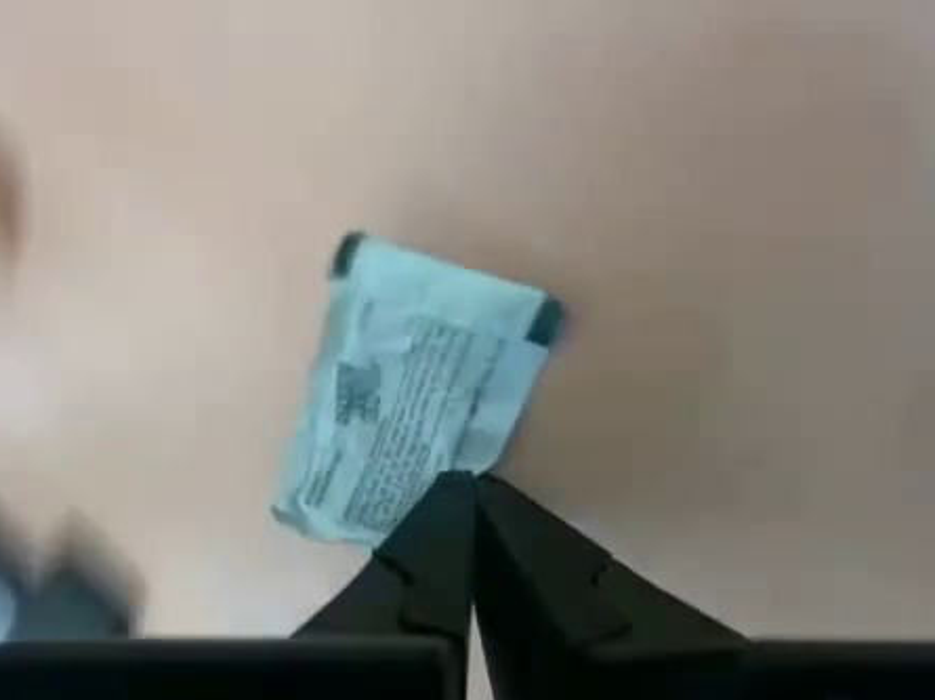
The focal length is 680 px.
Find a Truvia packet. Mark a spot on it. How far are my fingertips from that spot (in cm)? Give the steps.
Where the fingertips would meet: pixel (465, 498), depth ≈ 10.9 cm
Truvia packet: pixel (442, 333), depth ≈ 10.3 cm
Ahead = object depth − fingertip depth = 10.3 − 10.9 = -0.6 cm
Right of the fingertips ≈ -0.4 cm
Down from the fingertips ≈ -2.6 cm
Distance = √(ahead² + right² + down²) = √((-0.6)² + (-0.4)² + (-2.6)²) = 2.7 cm
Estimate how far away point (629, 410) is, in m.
0.097
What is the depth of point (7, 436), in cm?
15.4
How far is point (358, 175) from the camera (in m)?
0.099
